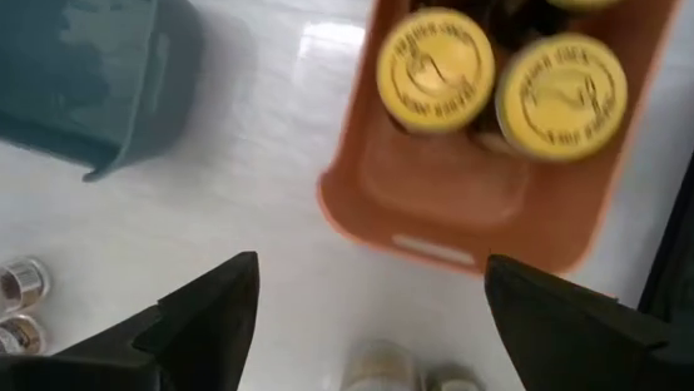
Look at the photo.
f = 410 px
Input: Along the viewing direction, how far away is pixel [516, 3]?
Output: 22.3 cm.
Input: What's the distance to pixel [333, 107] from the camera position?
Output: 29.3 cm.
Input: Depth of pixel [228, 90] from the viewer?
Output: 30.0 cm.
Input: How far away does pixel [49, 211] sit from the point where this was shot?
Output: 32.9 cm.
Input: Find the depth of pixel [203, 44].
Output: 29.8 cm.
